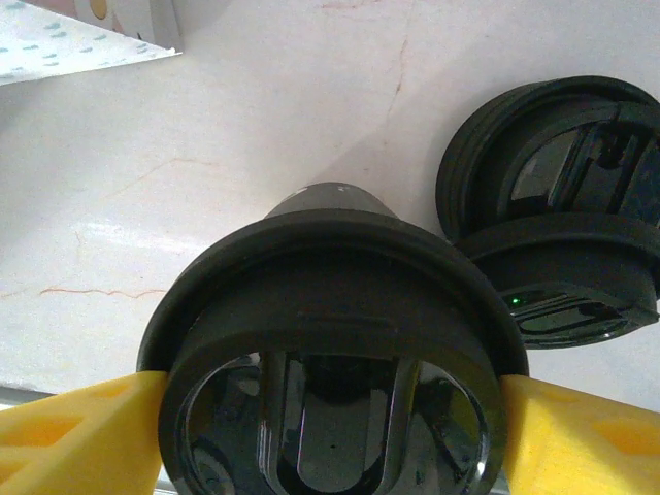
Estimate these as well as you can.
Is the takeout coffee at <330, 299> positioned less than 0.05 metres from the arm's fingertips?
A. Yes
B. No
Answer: A
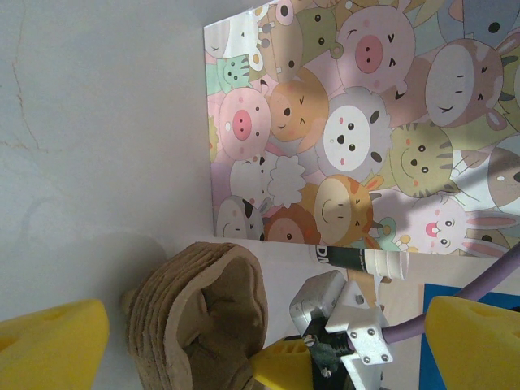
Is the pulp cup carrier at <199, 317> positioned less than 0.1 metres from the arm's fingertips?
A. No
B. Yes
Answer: A
